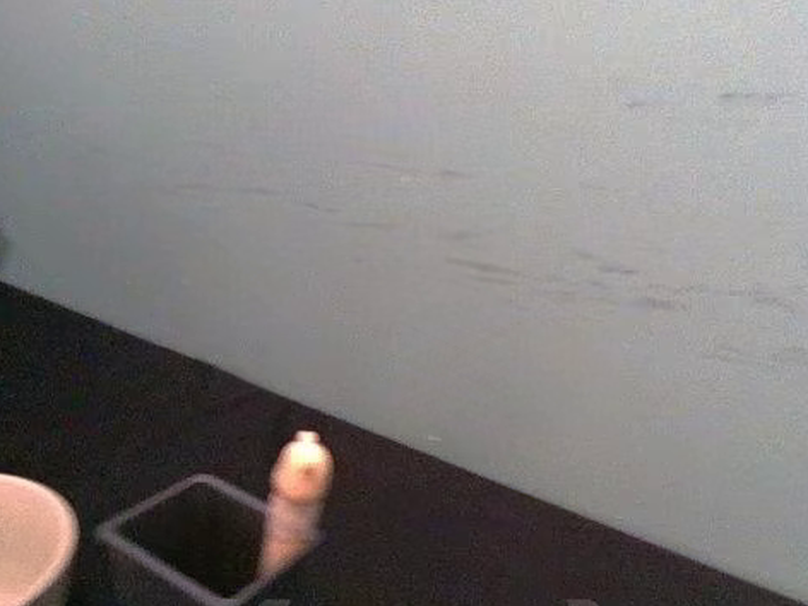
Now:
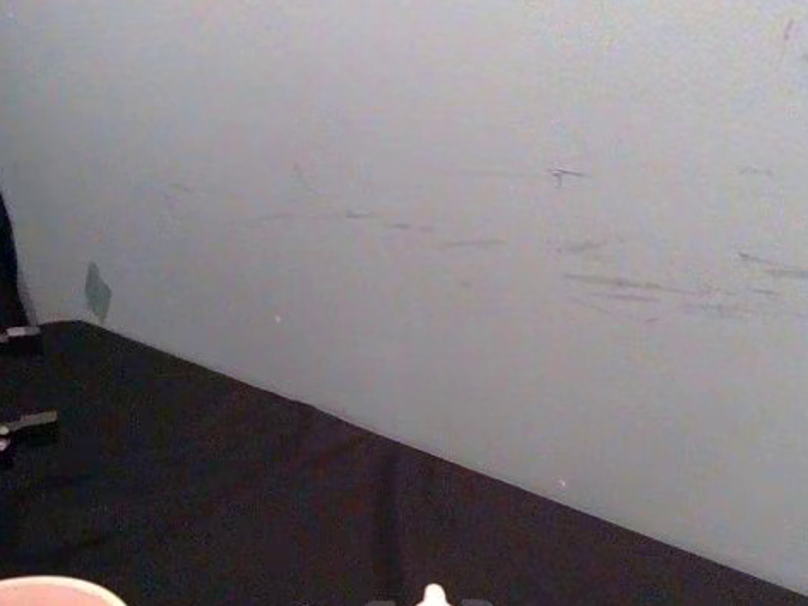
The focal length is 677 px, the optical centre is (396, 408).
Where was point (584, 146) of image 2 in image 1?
[466, 152]
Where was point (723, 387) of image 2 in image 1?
[561, 358]
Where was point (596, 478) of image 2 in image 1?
[460, 433]
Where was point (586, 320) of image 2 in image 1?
[459, 298]
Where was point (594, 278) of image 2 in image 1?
[468, 262]
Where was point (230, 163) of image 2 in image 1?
[149, 131]
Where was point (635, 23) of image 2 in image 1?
[510, 59]
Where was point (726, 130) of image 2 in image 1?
[572, 153]
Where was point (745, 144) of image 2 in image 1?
[585, 165]
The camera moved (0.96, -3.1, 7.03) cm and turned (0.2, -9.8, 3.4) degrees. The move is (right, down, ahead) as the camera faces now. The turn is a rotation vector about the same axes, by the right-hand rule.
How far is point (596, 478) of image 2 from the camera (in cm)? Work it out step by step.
Same point in image 1: (460, 433)
Lens distortion: small
Corrected for the turn = (460, 433) rotated by (-0.2, 9.8, -3.4) degrees = (581, 429)
Shift in y = 429 - 478 = -49 px
Pixels from centre = 429 - 408 = 21 px
Depth = (focal length * move down - pixels from centre * move ahead) / shift = (677 * (-3.1) - 21 * 7.03) / (-49) = (-2098.7 - 147.63) / (-49) = -2246.33 / (-49) = 45.8 cm
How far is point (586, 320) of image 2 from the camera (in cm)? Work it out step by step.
Same point in image 1: (459, 298)
Lens distortion: small
Corrected for the turn = (459, 298) rotated by (-0.2, 9.8, -3.4) degrees = (572, 290)
Shift in y = 290 - 320 = -30 px
Pixels from centre = 290 - 408 = -118 px
Depth = (focal length * move down - pixels from centre * move ahead) / shift = (677 * (-3.1) - (-118) * 7.03) / (-30) = (-2098.7 - (-829.54)) / (-30) = -1269.16 / (-30) = 42.3 cm
